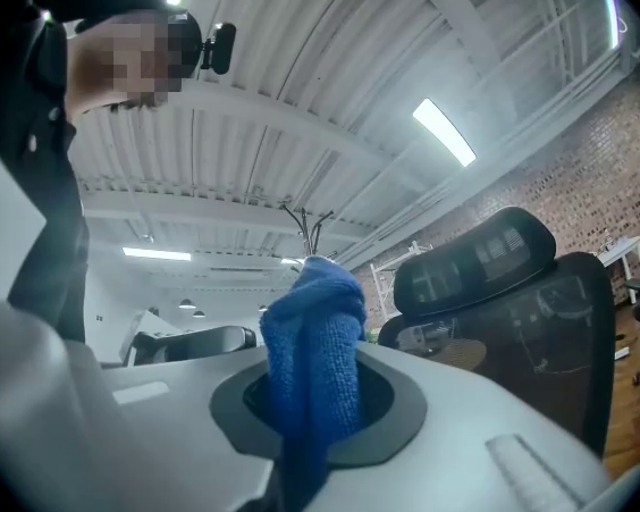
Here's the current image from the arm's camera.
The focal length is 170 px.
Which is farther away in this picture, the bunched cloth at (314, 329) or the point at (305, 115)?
Probably the point at (305, 115).
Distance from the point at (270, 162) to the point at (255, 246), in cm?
My estimate is 235.5 centimeters.
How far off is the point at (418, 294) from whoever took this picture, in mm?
The depth is 384 millimeters.
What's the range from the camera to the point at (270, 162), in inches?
That's 76.2 inches.
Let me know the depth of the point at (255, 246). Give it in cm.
Estimated at 390.0 centimeters.
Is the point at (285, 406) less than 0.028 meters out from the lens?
No.
